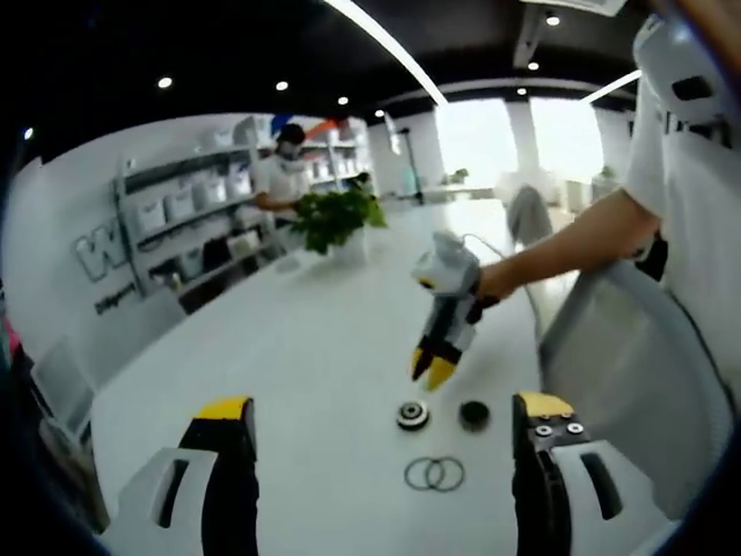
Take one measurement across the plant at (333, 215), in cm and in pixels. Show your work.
Physical size: about 30.6 cm
Edges: (298, 232), (373, 198)
Size in the image = sqrt((373 - 298)^2 + (232 - 198)^2) = 82 px
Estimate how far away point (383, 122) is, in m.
4.58
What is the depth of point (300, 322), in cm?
60.9
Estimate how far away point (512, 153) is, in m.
3.93
